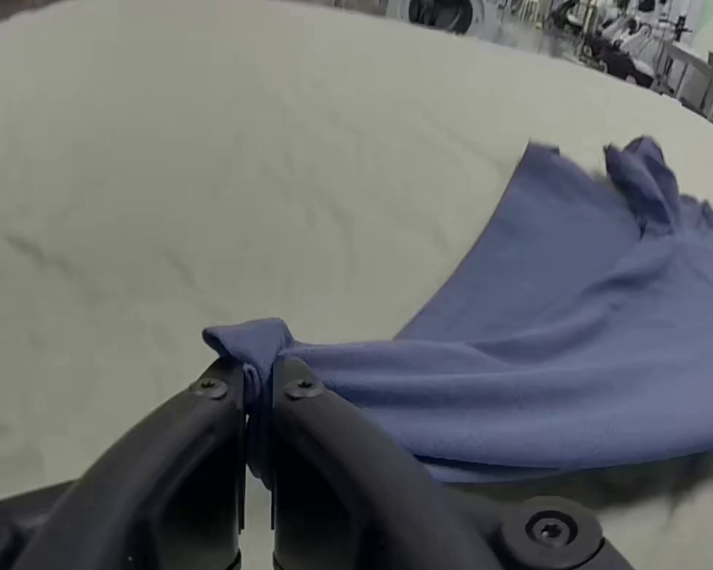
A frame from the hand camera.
(1) i need the depth for pixel <152, 391>
Solution: approximately 16.6 cm
(2) depth from camera for pixel <312, 305>
Solution: approximately 22.6 cm
(3) Determine the additional camera distance of pixel <296, 239> over pixel <110, 389>.
Solution: approximately 9.9 cm
(4) Need the farther of pixel <364, 328> and pixel <471, 214> from the camera.
Solution: pixel <471, 214>
